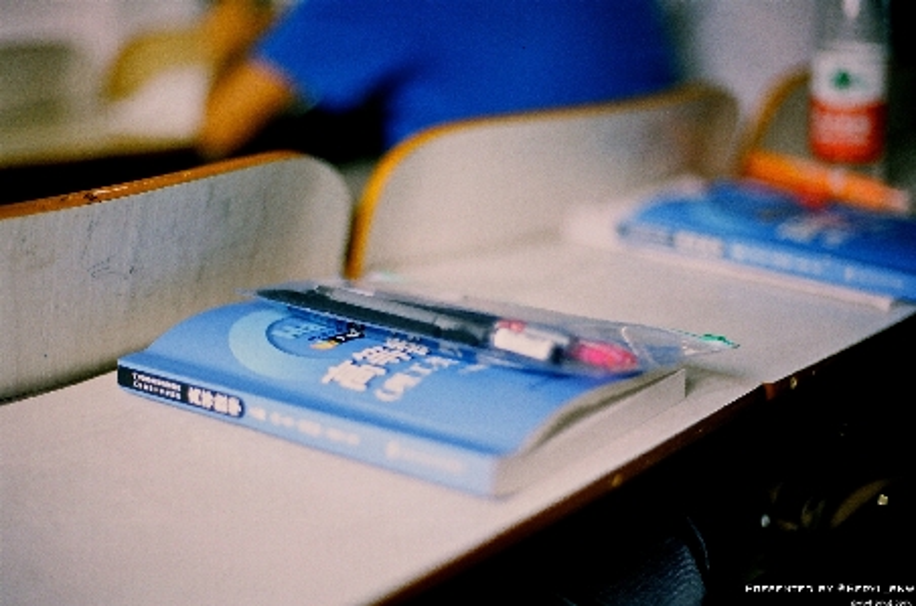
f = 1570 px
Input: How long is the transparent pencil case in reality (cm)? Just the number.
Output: 24.0
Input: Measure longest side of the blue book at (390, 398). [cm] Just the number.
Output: 25.8
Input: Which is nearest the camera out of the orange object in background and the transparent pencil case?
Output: transparent pencil case
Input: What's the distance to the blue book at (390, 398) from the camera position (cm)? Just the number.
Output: 71.3
